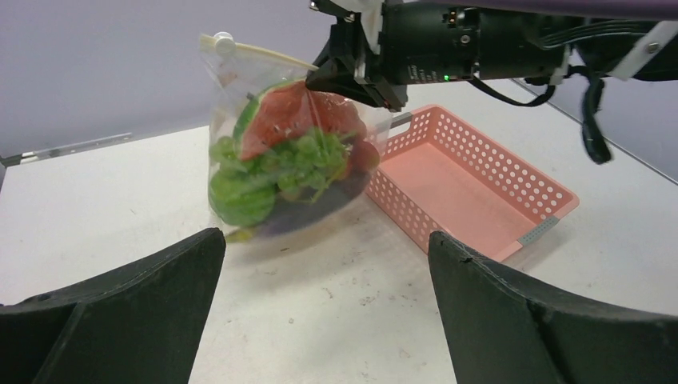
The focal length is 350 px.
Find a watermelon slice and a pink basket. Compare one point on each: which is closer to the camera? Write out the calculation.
Watermelon slice: pixel (290, 110), depth ≈ 32.8 cm
Pink basket: pixel (452, 184), depth ≈ 61.2 cm
Compare the depths: 32.8 < 61.2
Closer to the camera: watermelon slice
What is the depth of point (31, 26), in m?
0.524
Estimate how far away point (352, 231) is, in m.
0.536
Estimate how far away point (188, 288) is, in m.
0.114
